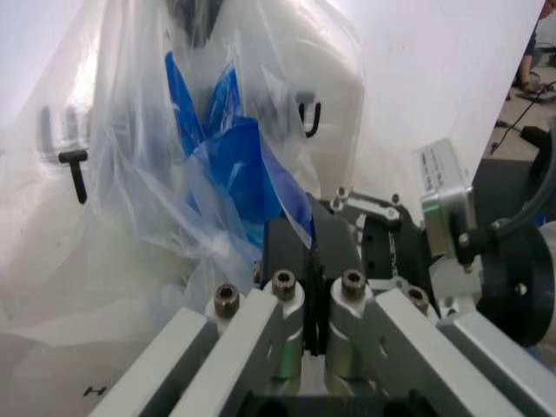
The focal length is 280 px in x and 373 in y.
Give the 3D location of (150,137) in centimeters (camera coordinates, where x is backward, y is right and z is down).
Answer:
(-20.9, -9.3, -4.1)

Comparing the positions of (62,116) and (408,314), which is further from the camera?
(62,116)

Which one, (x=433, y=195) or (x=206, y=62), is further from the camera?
(x=206, y=62)

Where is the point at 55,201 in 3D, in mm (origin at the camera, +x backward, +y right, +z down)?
(-198, -156, -5)

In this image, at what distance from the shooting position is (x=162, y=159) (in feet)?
0.70

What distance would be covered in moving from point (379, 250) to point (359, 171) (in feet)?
0.58

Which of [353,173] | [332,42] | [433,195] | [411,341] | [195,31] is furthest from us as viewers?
[353,173]

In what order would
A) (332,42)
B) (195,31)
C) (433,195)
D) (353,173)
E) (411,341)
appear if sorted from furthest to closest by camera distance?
(353,173), (332,42), (195,31), (433,195), (411,341)

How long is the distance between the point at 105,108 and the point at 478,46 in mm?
456

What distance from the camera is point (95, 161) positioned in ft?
0.65

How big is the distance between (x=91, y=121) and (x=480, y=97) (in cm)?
51.4

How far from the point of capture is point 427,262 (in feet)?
0.69

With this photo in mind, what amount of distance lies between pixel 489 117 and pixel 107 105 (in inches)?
21.67

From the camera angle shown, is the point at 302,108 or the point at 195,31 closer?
the point at 195,31

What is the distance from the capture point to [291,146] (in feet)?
0.95

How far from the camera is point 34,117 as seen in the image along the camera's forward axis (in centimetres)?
19.2

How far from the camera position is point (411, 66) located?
34.8cm

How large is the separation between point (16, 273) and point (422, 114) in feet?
1.50

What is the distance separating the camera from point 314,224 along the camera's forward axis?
118 mm

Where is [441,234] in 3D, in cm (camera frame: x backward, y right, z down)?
(-18.0, 10.6, 1.2)

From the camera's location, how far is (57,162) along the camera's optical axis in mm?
192

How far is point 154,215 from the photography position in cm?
22.0

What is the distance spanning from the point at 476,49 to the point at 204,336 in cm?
47.1
